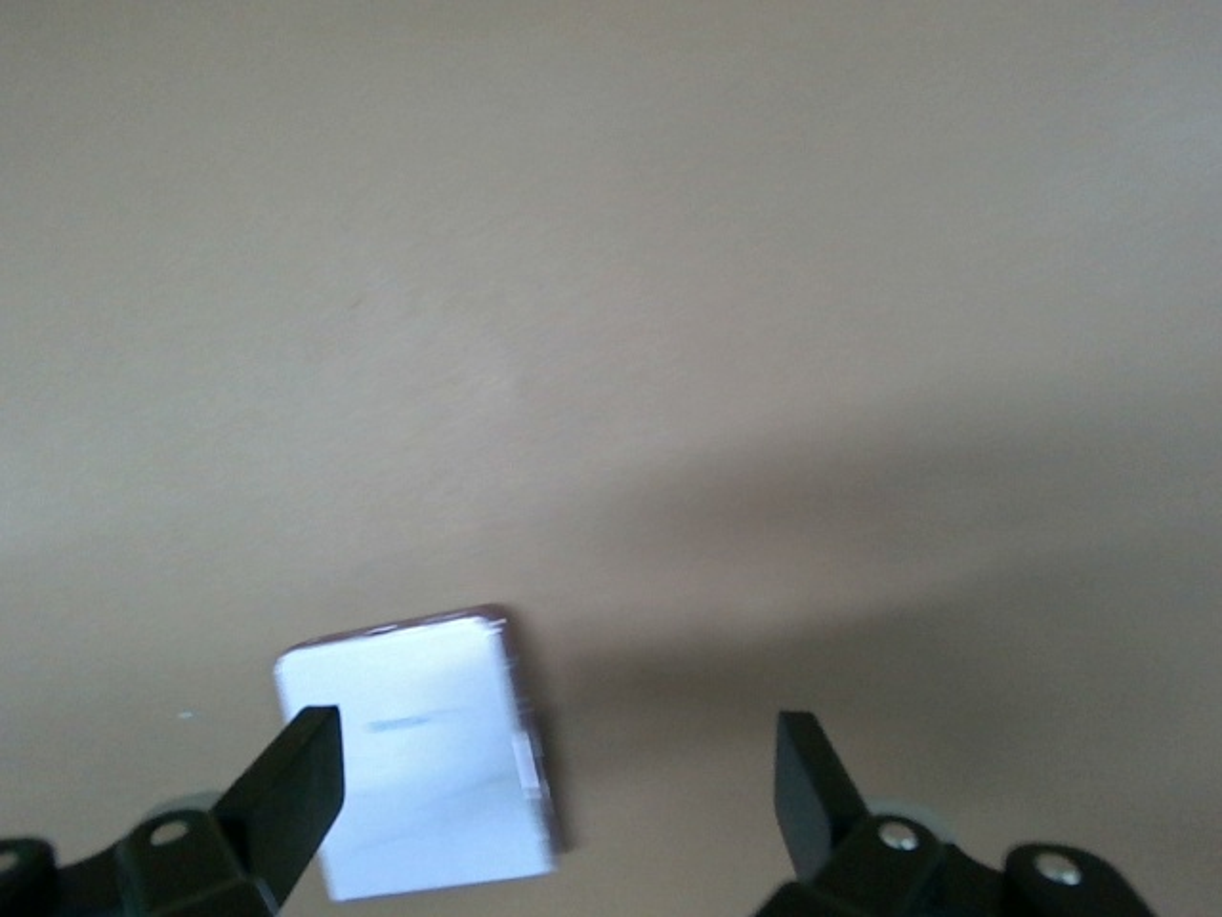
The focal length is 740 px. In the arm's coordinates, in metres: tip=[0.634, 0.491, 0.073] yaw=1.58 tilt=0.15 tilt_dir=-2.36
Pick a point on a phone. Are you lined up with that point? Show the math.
Phone: pixel (447, 801)
Where the gripper would land: (605, 641)
Offset right in the image: about -0.048 m
Offset up in the image: about -0.047 m
Image right, in the arm's axes = (cos(yaw), sin(yaw)) = (cos(1.58), sin(1.58)) = (-0.009, 1.000)
Image up, in the arm's axes = (-sin(yaw), cos(yaw)) = (-1.000, -0.009)
Move = offset right * image right + offset up * image up = -0.048 * (-0.009, 1.000) + (-0.047) * (-1.000, -0.009) = (0.047, -0.048) m
New position = tip + move = (0.634, 0.491) + (0.047, -0.048) = (0.681, 0.443) m
Length of the move = sqrt(0.047^2 + (-0.048)^2) = 0.067 m
Lined up (within 0.02 m)? 0.067 >= 0.02, so no
